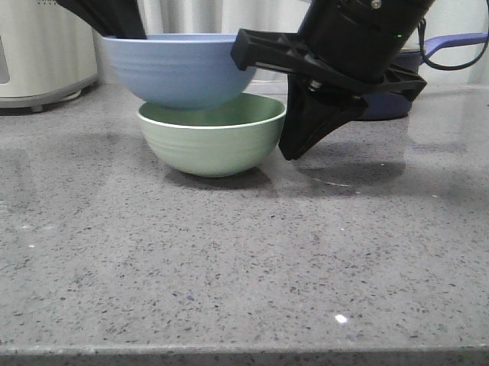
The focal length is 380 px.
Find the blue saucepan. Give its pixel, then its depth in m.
(384, 104), 0.488 m
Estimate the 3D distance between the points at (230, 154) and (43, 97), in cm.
36.5
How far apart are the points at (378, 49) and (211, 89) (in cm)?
12.1
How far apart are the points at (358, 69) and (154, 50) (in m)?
0.139
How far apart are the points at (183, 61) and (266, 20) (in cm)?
58.7
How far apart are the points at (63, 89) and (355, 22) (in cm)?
47.4
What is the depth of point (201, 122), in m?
0.398
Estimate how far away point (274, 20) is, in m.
0.757
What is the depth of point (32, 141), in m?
0.527
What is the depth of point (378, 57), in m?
0.237
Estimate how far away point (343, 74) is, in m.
0.244
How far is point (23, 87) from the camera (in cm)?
49.9
